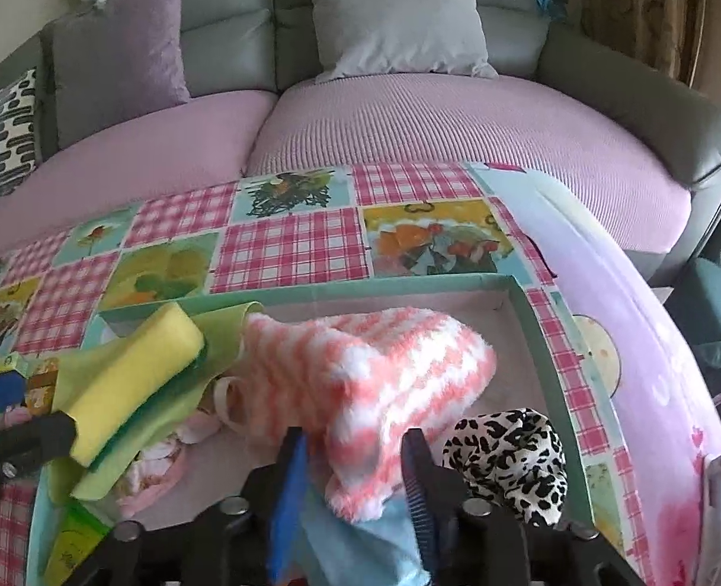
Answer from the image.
**Do you see a teal tray anywhere?**
Yes

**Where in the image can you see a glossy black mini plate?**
I can't find the glossy black mini plate in this picture.

